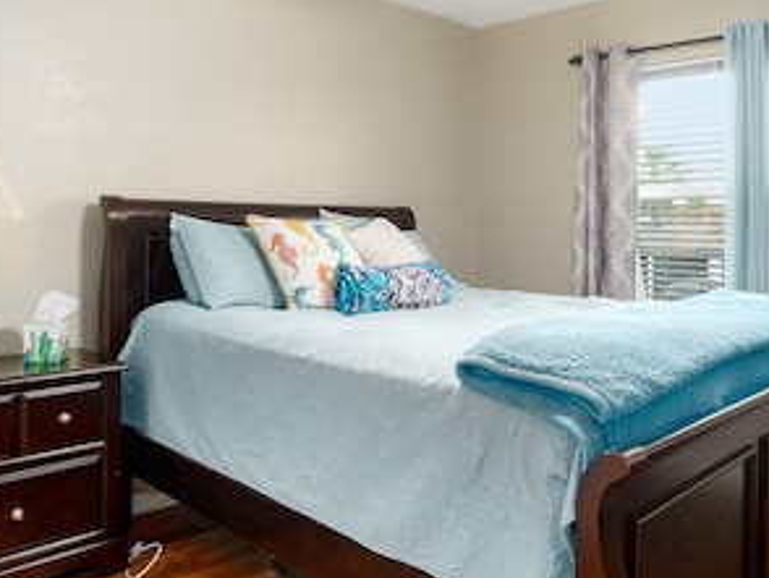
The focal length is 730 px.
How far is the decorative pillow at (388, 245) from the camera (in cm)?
319.5
